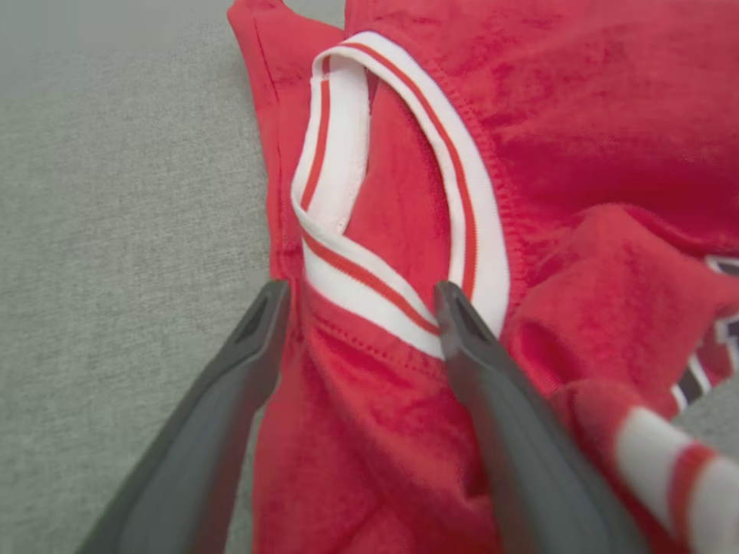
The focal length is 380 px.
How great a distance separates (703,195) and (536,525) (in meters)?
0.097

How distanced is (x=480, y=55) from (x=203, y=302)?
0.134 m

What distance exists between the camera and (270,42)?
6.60 inches

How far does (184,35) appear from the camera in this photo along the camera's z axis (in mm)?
235

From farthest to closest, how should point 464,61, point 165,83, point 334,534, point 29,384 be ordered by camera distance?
1. point 165,83
2. point 464,61
3. point 29,384
4. point 334,534

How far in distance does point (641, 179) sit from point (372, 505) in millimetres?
113

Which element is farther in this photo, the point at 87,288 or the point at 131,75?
the point at 131,75

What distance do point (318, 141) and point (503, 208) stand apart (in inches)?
2.80

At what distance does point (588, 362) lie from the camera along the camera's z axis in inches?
3.36

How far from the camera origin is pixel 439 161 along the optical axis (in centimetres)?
12.6

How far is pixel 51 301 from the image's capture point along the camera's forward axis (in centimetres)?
12.4

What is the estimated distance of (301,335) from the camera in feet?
0.354

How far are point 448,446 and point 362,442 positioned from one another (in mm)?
20

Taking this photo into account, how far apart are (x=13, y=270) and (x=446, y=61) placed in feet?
0.575

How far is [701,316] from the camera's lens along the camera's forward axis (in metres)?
0.083

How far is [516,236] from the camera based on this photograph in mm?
117

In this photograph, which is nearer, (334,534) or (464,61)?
(334,534)

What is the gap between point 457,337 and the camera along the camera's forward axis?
8.5 cm

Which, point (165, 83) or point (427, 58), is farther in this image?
point (165, 83)

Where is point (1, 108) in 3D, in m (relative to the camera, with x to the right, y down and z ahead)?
(-0.194, -0.089, 0.189)

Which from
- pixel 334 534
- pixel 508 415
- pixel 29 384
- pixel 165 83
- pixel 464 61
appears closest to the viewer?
pixel 508 415

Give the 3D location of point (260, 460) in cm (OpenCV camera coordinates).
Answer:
(-2.7, 4.6, 9.6)

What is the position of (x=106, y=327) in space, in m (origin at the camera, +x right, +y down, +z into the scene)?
(-0.083, 0.016, 0.119)
